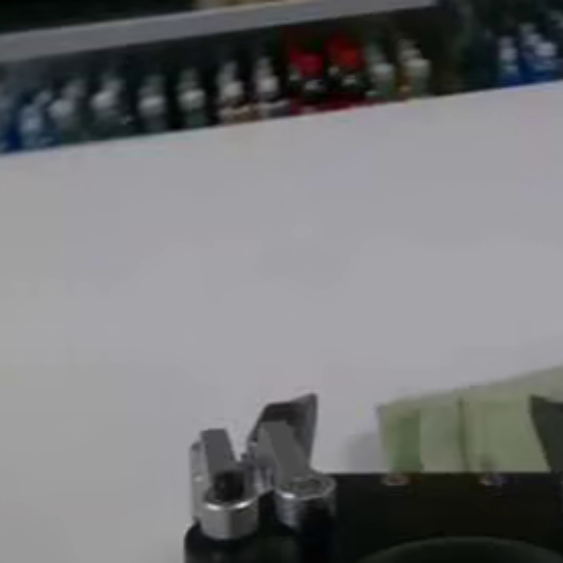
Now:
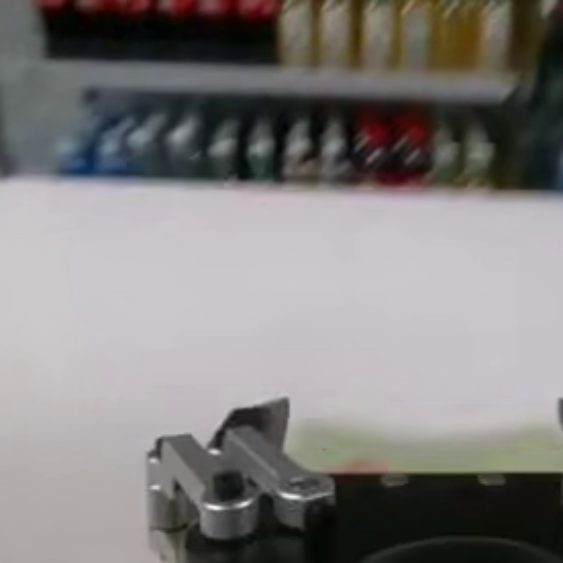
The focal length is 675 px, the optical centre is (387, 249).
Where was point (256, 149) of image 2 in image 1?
[187, 100]
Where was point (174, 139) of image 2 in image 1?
[99, 104]
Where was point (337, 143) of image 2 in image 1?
[270, 80]
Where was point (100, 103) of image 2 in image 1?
[11, 79]
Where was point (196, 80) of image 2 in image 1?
[108, 36]
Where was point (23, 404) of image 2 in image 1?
[35, 386]
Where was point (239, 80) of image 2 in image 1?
[156, 28]
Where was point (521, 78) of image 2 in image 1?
out of view
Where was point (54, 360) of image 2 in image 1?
[53, 336]
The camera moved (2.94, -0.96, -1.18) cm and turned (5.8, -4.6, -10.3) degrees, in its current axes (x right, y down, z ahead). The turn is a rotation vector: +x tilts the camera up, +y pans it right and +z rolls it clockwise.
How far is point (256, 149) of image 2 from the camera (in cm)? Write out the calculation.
Match in image 1: (187, 100)
Lens distortion: small
With the camera's turn undone = (187, 100) rotated by (-5.8, 4.6, 10.3) degrees = (270, 145)
Shift in x = 270 - 256 = 14 px
Pixels from centre = 270 - 387 = -117 px
Depth = (focal length · move right - pixels from centre · move ahead) / shift = (675 · 2.94 - (-117) · (-1.18)) / 14 = (1984.5 - 138.06) / 14 = 1846.44 / 14 = 131.9 cm
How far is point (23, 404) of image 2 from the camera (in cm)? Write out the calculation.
Match in image 1: (35, 386)
Lens distortion: small
With the camera's turn undone = (35, 386) rotated by (-5.8, 4.6, 10.3) degrees = (70, 392)
Shift in x = 70 - 23 = 47 px
Pixels from centre = 70 - 387 = -317 px
Depth = (focal length · move right - pixels from centre · move ahead) / shift = (675 · 2.94 - (-317) · (-1.18)) / 47 = (1984.5 - 374.06) / 47 = 1610.44 / 47 = 34.3 cm
